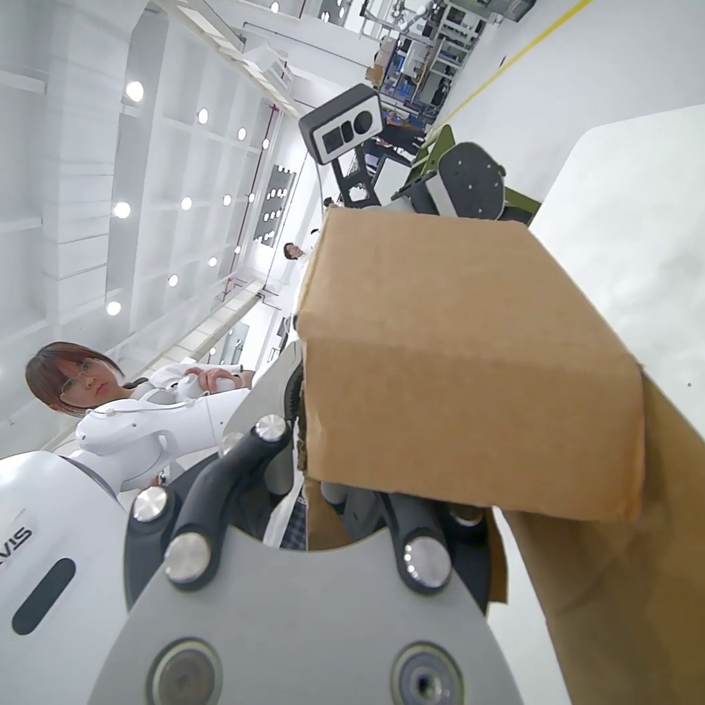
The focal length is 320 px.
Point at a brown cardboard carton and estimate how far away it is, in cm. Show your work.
Position in the image: (462, 373)
Endpoints: (305, 346), (640, 381)
Span in pixels = √((640 - 305)² + (381 - 346)²) = 337 px
Actual span ≈ 6.9 cm
Depth = focal length · actual span / span in pixels = 320 · 6.9 / 337 = 6.6 cm
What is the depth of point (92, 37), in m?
2.79
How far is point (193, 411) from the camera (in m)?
0.51
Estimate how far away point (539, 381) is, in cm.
6.4
